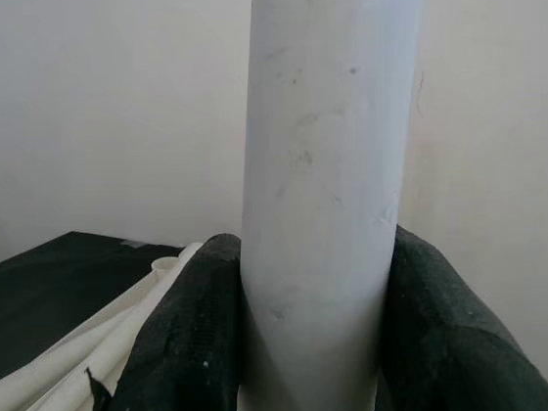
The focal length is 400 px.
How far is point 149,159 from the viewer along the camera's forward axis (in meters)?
0.790

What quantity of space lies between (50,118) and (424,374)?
0.893 meters

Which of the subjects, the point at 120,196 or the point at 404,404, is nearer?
the point at 404,404

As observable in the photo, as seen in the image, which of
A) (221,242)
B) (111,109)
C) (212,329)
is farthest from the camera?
(111,109)

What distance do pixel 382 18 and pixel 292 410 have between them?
0.070 m

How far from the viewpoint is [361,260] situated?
68mm

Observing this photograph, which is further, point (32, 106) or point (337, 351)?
point (32, 106)

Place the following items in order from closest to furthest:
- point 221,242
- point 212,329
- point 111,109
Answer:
point 212,329 → point 221,242 → point 111,109

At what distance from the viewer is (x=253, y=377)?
7.7 centimetres

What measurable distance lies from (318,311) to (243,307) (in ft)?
0.052

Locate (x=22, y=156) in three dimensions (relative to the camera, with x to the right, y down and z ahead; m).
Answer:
(-0.519, -0.102, 0.824)

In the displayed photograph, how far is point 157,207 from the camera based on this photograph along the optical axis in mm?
818

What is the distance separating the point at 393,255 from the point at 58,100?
34.37 inches

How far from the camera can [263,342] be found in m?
0.073

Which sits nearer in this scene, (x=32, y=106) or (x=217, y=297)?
(x=217, y=297)

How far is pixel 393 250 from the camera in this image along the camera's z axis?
79 millimetres

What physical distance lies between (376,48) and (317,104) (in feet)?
0.042

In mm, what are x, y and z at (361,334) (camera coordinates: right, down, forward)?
(16, 23, 72)

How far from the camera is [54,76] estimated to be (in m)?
0.781

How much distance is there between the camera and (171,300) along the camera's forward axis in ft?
0.227

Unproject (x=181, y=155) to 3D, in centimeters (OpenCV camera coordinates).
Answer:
(-18.0, -9.7, 77.9)

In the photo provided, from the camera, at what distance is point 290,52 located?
0.063 m

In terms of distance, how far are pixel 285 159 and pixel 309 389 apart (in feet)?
0.136
